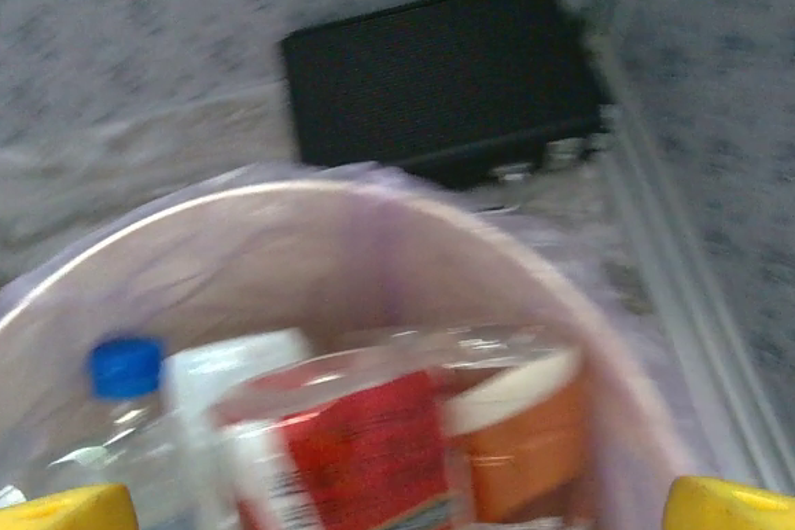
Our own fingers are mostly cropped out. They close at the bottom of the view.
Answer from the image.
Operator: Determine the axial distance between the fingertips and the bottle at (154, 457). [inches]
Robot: Still 3.8 inches.
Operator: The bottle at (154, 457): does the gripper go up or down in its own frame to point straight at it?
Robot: For pointing at the bottle at (154, 457), the required vertical shift in the gripper frame is down.
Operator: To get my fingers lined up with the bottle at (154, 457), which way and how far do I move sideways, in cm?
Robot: 9.6 centimetres to the left to line up with the bottle at (154, 457).
